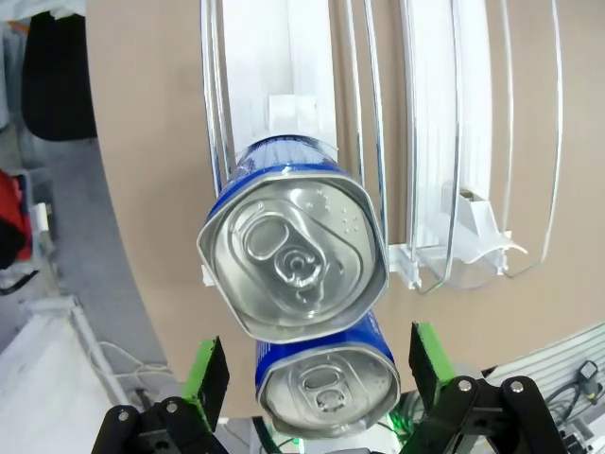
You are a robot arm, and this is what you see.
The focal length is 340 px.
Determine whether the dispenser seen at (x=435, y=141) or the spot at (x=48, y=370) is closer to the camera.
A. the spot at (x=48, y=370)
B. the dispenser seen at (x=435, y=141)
B. the dispenser seen at (x=435, y=141)
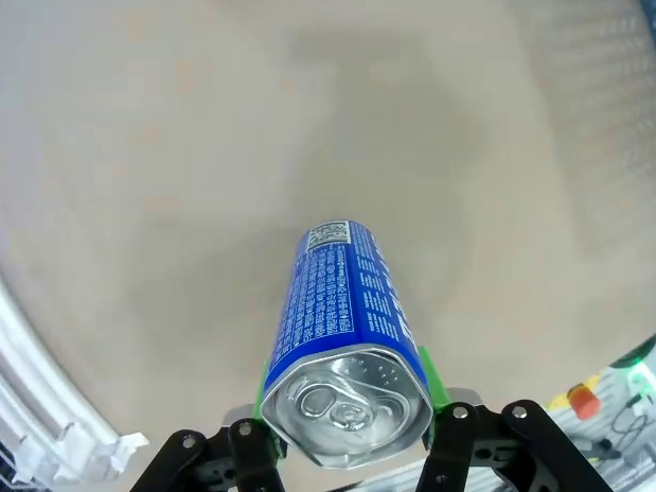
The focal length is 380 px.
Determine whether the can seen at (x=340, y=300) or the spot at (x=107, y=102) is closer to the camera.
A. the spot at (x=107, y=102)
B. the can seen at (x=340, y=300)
B. the can seen at (x=340, y=300)
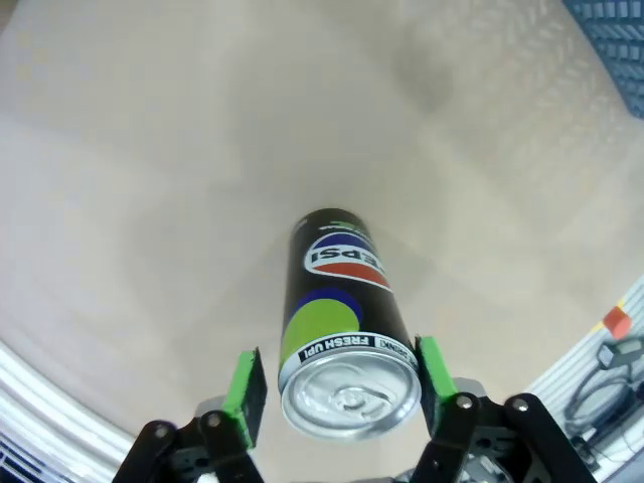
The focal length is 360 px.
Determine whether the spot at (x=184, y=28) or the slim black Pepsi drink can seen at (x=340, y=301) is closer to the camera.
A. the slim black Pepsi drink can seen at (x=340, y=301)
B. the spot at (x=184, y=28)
A. the slim black Pepsi drink can seen at (x=340, y=301)
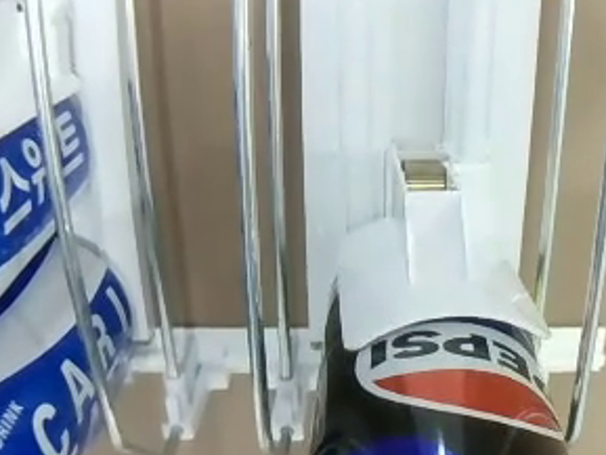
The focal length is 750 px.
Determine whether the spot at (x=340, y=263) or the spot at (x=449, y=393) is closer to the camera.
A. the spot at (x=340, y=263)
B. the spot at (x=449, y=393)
B. the spot at (x=449, y=393)
